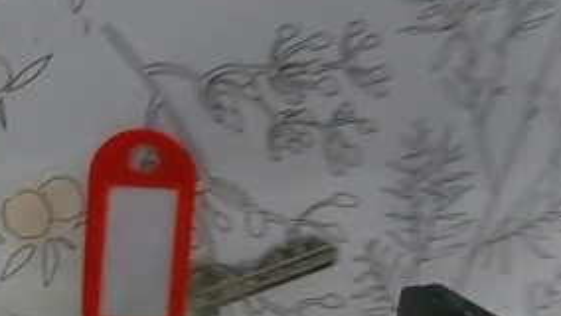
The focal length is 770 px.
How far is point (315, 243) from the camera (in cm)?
16.5
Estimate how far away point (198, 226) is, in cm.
16.1
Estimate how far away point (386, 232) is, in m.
0.165
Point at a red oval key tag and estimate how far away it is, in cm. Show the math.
Pixel: (141, 190)
Edges: (87, 239), (190, 244)
Size in the image = sqrt((190 - 87)^2 + (244 - 239)^2) = 103 px
Physical size ≈ 2.1 cm
Distance = focal length * physical size / size in the image = 770 * 2.1 / 103 = 15.7 cm
